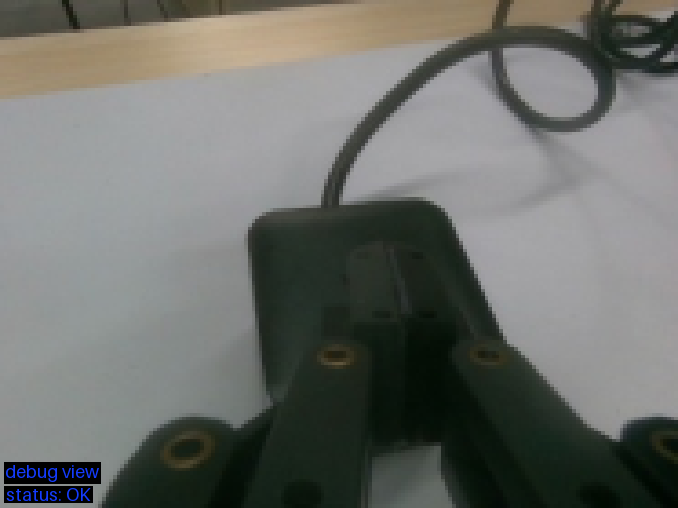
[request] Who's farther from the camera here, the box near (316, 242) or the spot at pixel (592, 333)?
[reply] The spot at pixel (592, 333).
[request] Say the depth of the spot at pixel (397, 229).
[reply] 12.4cm.
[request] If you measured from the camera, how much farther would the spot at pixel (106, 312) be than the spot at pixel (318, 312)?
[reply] 7.7cm.
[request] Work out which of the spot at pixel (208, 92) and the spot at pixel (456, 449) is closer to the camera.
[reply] The spot at pixel (456, 449).
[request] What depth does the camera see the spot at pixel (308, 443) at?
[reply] 5.5cm.
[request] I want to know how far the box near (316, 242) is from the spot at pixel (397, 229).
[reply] 2.2cm.
